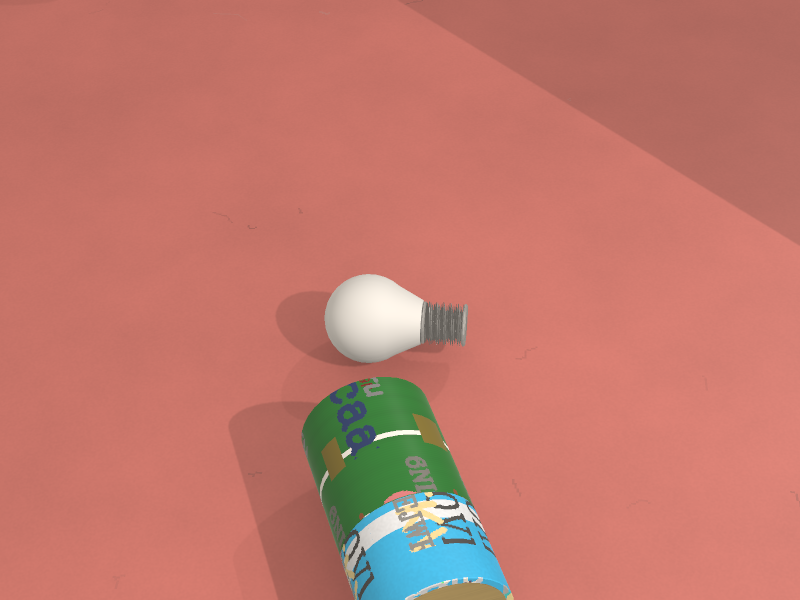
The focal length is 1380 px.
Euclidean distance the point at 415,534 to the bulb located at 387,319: 3.2 inches
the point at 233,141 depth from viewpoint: 17.7 inches
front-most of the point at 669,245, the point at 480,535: The point at 480,535
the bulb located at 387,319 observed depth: 14.3 inches
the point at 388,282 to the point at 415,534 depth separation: 2.8 inches
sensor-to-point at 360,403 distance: 12.8 inches
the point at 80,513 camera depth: 13.5 inches
